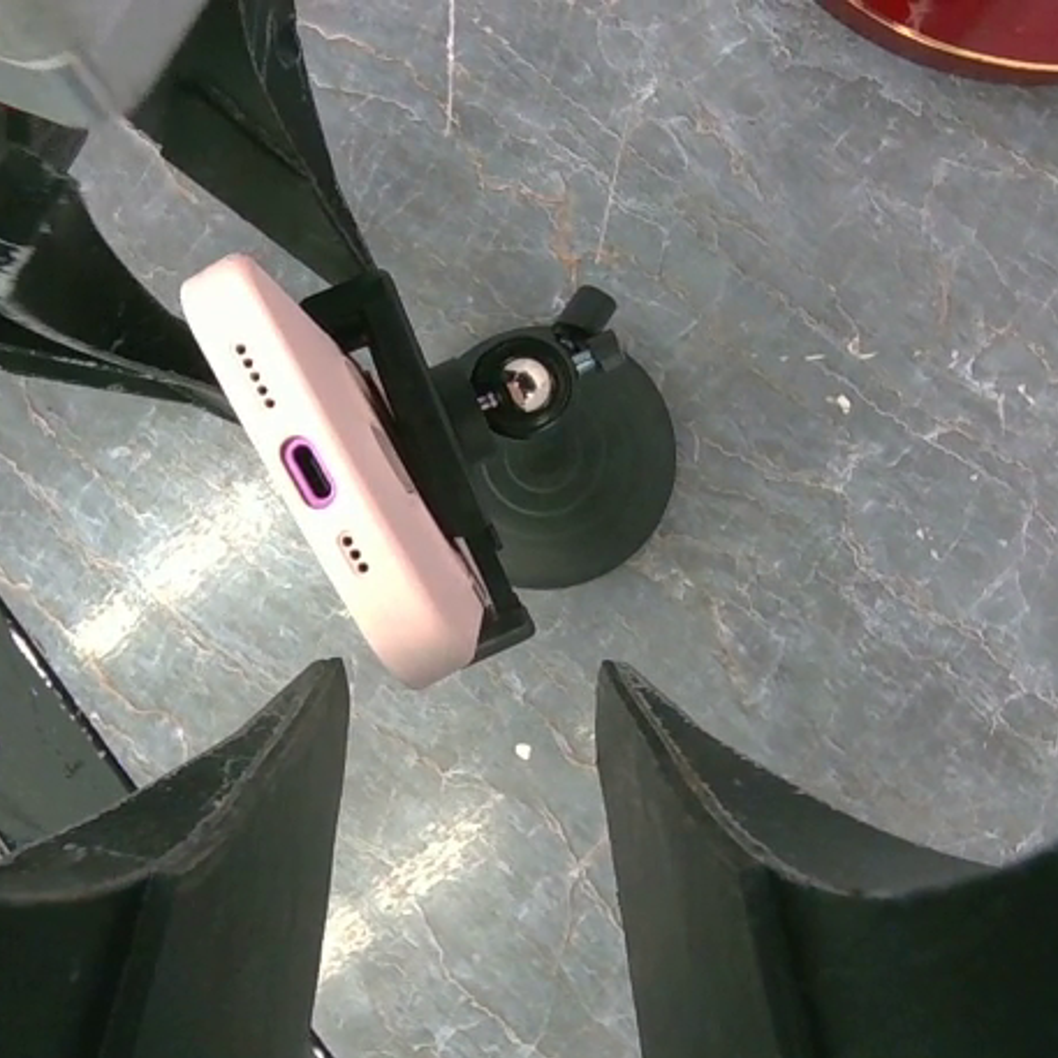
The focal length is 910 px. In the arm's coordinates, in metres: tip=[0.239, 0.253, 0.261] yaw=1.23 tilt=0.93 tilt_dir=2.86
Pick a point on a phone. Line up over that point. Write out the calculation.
Phone: pixel (299, 394)
Going straight down, the gripper lands at: (519, 639)
Offset right in the image ≈ -0.024 m
Offset up in the image ≈ 0.044 m
Image right, in the arm's axes = (cos(yaw), sin(yaw)) = (cos(1.23), sin(1.23)) = (0.334, 0.942)
Image up, in the arm's axes = (-sin(yaw), cos(yaw)) = (-0.942, 0.334)
Move = offset right × image right + offset up × image up = -0.024 × (0.334, 0.942) + 0.044 × (-0.942, 0.334) = (-0.049, -0.008) m
Goal = tip + move = (0.239, 0.253) + (-0.049, -0.008) = (0.190, 0.245) m
Distance to move = √((-0.049)² + (-0.008)²) = 0.050 m
Lined up already (within 0.02 m)? 0.050 ≥ 0.02, so no
